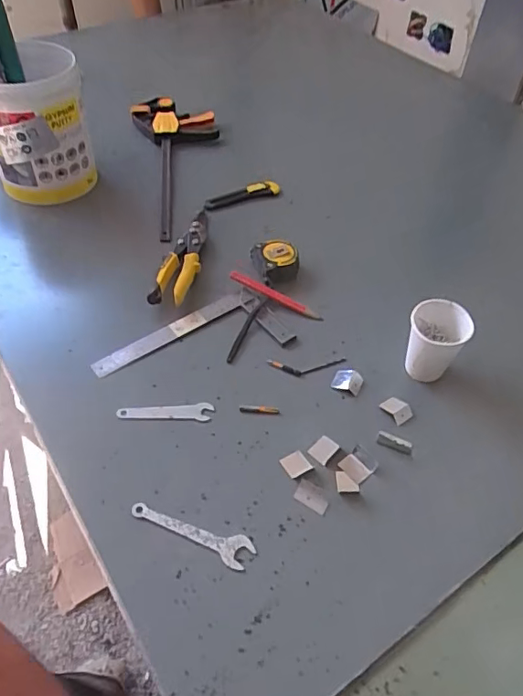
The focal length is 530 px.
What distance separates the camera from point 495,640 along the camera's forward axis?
49.6cm

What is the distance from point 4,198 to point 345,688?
117.6cm

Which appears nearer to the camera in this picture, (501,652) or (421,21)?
(501,652)

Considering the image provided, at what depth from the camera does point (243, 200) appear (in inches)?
38.48

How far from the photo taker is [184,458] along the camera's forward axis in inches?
24.10

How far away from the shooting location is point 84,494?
0.57 m

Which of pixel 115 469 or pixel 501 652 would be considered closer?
pixel 501 652

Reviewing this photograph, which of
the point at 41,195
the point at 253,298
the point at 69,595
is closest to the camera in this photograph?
the point at 253,298

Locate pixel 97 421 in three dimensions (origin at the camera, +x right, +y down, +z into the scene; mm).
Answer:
(-200, 90, 644)

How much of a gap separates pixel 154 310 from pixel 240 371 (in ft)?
0.54

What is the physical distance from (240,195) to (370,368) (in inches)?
17.75

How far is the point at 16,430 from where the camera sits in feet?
5.47

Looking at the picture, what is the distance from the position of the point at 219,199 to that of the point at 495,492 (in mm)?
672

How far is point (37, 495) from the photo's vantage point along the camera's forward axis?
5.042ft

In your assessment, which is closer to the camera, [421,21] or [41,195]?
[41,195]

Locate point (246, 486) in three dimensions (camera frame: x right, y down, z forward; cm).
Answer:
(-1.7, 15.4, 58.6)

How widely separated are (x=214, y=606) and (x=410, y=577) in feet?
0.64

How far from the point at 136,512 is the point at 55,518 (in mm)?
1048

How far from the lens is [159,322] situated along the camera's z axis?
2.470 feet

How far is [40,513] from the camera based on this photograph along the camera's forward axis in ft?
4.93

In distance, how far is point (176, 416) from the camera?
64.8cm

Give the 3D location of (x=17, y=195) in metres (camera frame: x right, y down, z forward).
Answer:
(-0.457, -0.286, 0.991)

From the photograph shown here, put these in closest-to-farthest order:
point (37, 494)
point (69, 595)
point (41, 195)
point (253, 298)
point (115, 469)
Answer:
point (115, 469) < point (253, 298) < point (41, 195) < point (69, 595) < point (37, 494)
